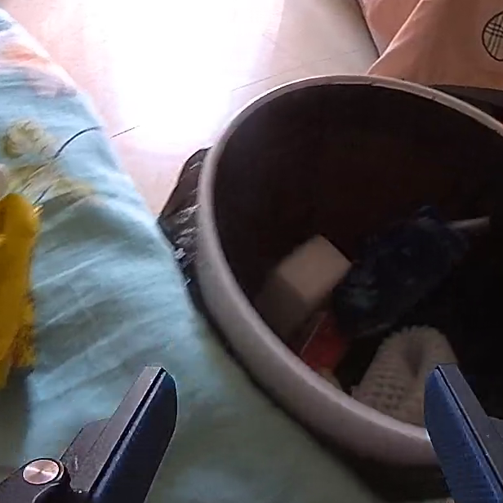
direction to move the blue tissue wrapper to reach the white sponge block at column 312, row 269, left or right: left
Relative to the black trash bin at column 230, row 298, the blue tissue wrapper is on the right in the image.
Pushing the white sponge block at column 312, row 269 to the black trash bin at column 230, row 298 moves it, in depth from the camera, closer
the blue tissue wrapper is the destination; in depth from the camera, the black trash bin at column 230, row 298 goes farther
